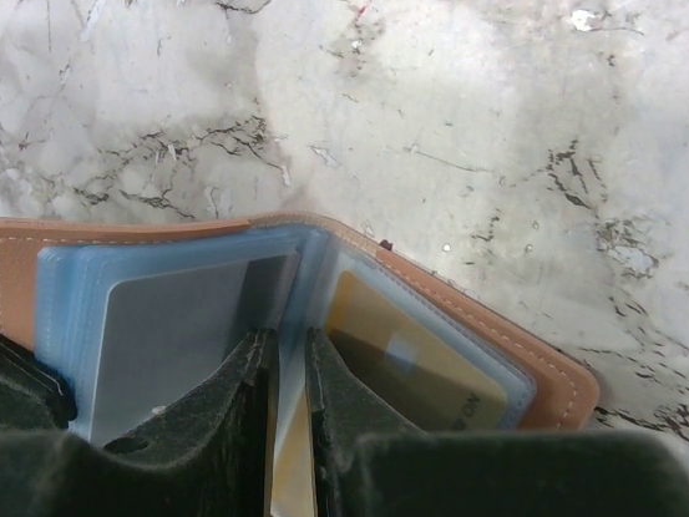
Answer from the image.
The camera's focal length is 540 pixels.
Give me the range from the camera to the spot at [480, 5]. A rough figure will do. approximately 0.11 metres
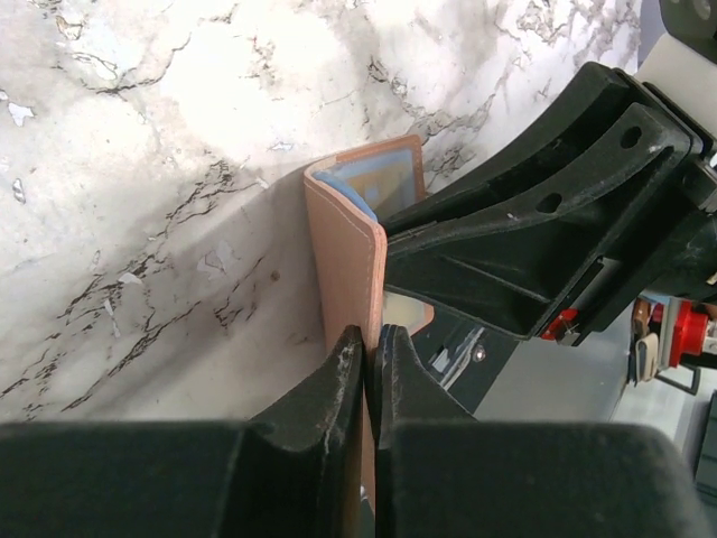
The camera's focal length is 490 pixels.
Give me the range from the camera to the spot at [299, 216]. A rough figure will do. approximately 0.19 metres
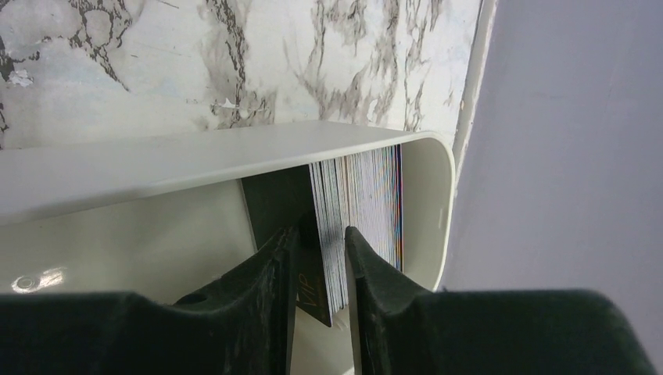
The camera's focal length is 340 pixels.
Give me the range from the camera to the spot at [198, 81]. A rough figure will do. approximately 0.15 metres
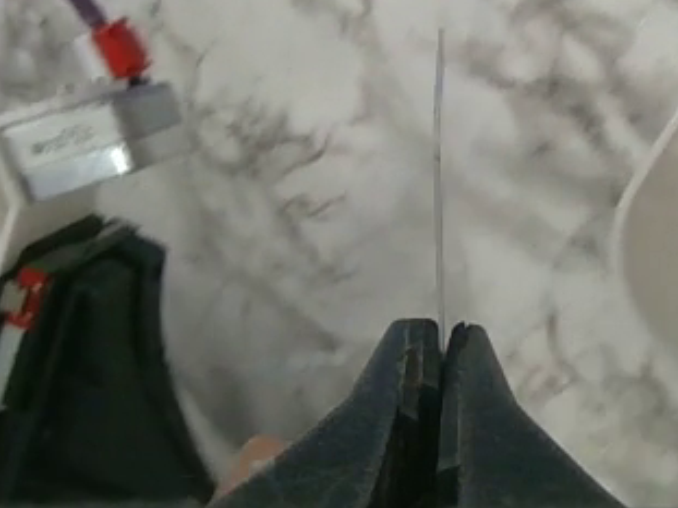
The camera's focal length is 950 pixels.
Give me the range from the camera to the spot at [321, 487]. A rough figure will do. approximately 0.08 metres
